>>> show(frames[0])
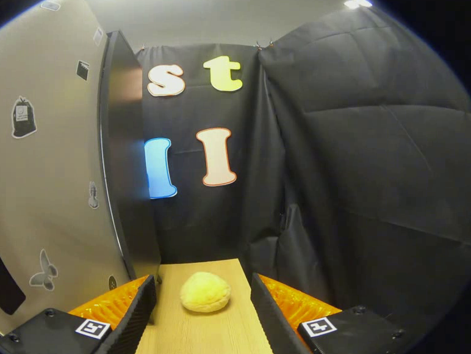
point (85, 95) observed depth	9.2 in
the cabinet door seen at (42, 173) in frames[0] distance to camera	5.3 in
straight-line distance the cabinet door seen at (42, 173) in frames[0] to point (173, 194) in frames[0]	27.8 in
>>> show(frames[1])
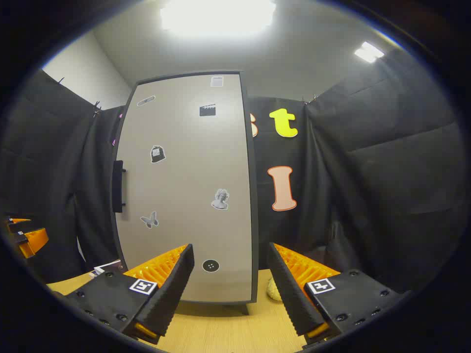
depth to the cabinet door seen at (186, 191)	13.7 in
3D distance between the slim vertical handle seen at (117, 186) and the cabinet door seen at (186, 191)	7.2 in
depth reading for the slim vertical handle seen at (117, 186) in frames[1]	12.1 in
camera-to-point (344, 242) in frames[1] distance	22.3 in
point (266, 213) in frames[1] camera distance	40.3 in
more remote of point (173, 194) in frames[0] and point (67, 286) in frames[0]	Point (173, 194) in frames[0]
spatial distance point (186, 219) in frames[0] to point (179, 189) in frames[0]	6.4 in
